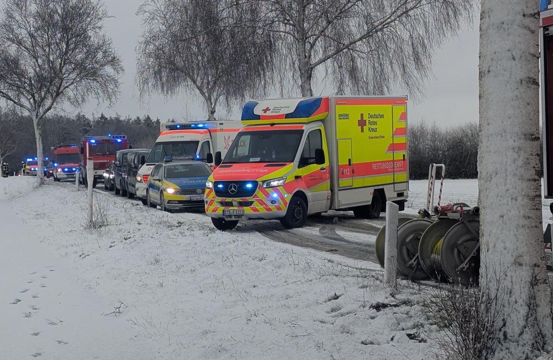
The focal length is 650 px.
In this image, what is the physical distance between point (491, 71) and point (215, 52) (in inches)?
814

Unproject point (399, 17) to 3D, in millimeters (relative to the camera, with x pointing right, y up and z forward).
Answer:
(4140, 5483, 22047)

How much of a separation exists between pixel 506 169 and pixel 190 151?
2034 cm

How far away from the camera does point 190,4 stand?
25188mm

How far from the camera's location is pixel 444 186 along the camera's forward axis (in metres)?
33.3

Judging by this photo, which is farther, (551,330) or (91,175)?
(91,175)

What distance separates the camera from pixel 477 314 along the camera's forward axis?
4469 millimetres

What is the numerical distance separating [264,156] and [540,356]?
36.1 ft

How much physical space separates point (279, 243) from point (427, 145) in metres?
37.1

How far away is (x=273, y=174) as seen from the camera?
46.1 ft

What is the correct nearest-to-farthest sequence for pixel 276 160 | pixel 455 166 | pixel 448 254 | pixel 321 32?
1. pixel 448 254
2. pixel 276 160
3. pixel 321 32
4. pixel 455 166

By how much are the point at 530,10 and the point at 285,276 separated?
481 cm

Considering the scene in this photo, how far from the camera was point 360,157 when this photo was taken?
16.0 metres

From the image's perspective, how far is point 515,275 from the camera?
14.6ft

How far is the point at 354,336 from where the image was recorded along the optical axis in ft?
18.0

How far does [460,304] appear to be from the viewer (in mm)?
4711

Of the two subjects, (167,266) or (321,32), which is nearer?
(167,266)

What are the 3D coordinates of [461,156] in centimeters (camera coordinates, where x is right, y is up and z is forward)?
(1306, 163, 4628)

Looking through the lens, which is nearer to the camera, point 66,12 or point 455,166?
point 66,12

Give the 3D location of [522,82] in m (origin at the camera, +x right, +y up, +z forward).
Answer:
(1.67, 0.66, 4.45)

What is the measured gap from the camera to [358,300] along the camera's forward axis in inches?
254

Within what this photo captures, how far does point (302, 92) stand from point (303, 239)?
1122 cm

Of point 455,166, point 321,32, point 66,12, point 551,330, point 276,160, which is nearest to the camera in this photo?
point 551,330
